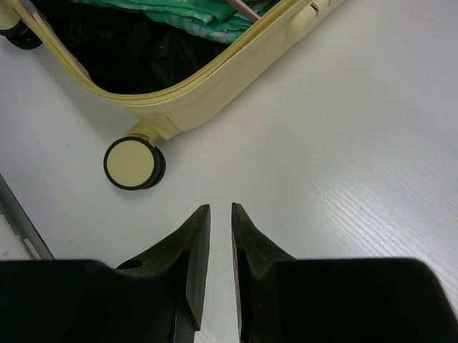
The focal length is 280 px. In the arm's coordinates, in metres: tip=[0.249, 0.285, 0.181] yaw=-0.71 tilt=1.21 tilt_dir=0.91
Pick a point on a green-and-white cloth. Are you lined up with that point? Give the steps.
Green-and-white cloth: at (210, 19)
Where the gripper would land if lowered vertically: (247, 239)
Offset right in the picture ≈ -0.025 m
Offset up in the picture ≈ 0.226 m
Picture right, in the arm's axes = (cos(yaw), sin(yaw)) = (cos(-0.71), sin(-0.71)) = (0.758, -0.652)
Picture up, in the arm's axes = (-sin(yaw), cos(yaw)) = (0.652, 0.758)
Move = offset right × picture right + offset up × picture up = -0.025 × (0.758, -0.652) + 0.226 × (0.652, 0.758) = (0.128, 0.188) m
Goal = tip + move = (0.249, 0.285) + (0.128, 0.188) = (0.377, 0.473) m
Length of the move = √(0.128² + 0.188²) = 0.227 m
Lined up (within 0.02 m)? 0.227 ≥ 0.02, so no
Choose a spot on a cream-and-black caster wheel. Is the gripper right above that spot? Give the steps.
Cream-and-black caster wheel: at (134, 163)
Where the gripper would land if lowered vertically: (247, 239)
Offset right in the picture ≈ -0.104 m
Offset up in the picture ≈ 0.070 m
Picture right, in the arm's axes = (cos(yaw), sin(yaw)) = (cos(-0.71), sin(-0.71)) = (0.758, -0.652)
Picture up, in the arm's axes = (-sin(yaw), cos(yaw)) = (0.652, 0.758)
Move = offset right × picture right + offset up × picture up = -0.104 × (0.758, -0.652) + 0.070 × (0.652, 0.758) = (-0.033, 0.121) m
Goal = tip + move = (0.249, 0.285) + (-0.033, 0.121) = (0.216, 0.406) m
Length of the move = √((-0.033)² + 0.121²) = 0.125 m
Lined up (within 0.02 m)? 0.125 ≥ 0.02, so no
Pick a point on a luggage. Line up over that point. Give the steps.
Luggage: at (170, 111)
Where the gripper would land if lowered vertically: (247, 239)
Offset right in the picture ≈ -0.054 m
Offset up in the picture ≈ 0.100 m
Picture right, in the arm's axes = (cos(yaw), sin(yaw)) = (cos(-0.71), sin(-0.71)) = (0.758, -0.652)
Picture up, in the arm's axes = (-sin(yaw), cos(yaw)) = (0.652, 0.758)
Move = offset right × picture right + offset up × picture up = -0.054 × (0.758, -0.652) + 0.100 × (0.652, 0.758) = (0.024, 0.111) m
Goal = tip + move = (0.249, 0.285) + (0.024, 0.111) = (0.273, 0.396) m
Length of the move = √(0.024² + 0.111²) = 0.114 m
Already lined up (within 0.02 m)? 0.114 ≥ 0.02, so no
